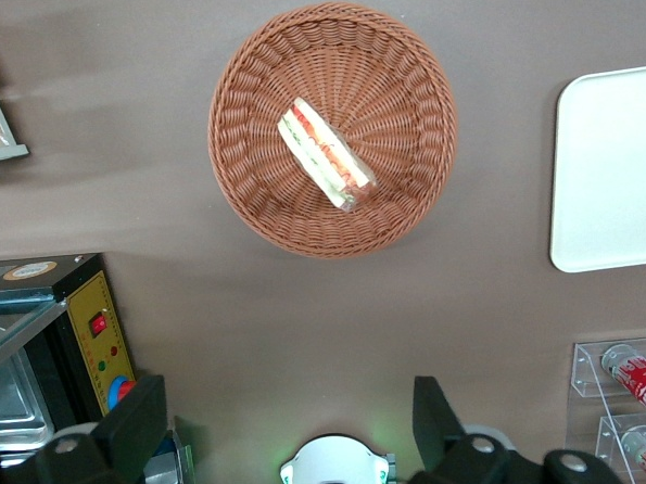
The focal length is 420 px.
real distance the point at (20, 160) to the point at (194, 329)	33.3 cm
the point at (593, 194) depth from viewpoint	57.0 cm
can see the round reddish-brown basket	Yes
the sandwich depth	46.3 cm
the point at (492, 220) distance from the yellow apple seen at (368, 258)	Yellow apple not visible
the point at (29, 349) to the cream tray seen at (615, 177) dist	78.1 cm
